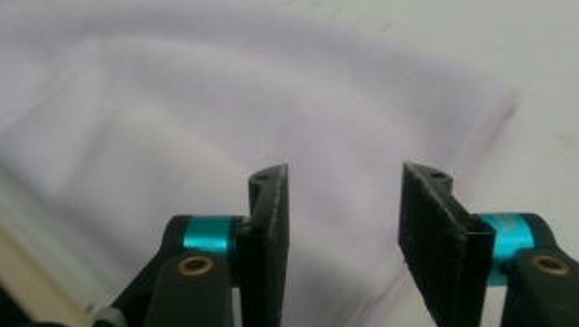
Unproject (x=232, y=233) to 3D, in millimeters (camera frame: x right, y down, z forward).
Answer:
(-11, 14, 78)

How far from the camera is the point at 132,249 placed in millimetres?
176

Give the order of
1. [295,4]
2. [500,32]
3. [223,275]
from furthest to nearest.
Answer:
[295,4]
[500,32]
[223,275]

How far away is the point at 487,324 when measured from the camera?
0.138 meters

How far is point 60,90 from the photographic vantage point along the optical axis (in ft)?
0.859

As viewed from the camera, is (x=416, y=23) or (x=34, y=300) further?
(x=416, y=23)

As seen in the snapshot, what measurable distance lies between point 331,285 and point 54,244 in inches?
4.91

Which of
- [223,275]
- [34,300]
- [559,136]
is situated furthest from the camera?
[559,136]

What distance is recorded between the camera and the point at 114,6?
1.080ft

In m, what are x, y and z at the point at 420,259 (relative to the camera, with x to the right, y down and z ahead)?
(0.030, 0.022, 0.090)

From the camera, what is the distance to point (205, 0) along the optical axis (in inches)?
12.58

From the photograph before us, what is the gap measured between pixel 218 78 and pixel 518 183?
175 mm

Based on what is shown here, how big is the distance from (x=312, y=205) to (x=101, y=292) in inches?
3.76

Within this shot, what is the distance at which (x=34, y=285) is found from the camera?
17.1cm

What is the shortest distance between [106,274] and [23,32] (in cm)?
24.2

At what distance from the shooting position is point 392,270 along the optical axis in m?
0.157

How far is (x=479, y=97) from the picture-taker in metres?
0.216

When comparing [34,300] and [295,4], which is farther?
[295,4]

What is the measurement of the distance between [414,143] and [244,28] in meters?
0.153

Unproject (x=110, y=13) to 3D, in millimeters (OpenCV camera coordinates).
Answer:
(-138, -115, 322)

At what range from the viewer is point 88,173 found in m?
0.209

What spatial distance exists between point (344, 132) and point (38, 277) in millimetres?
155
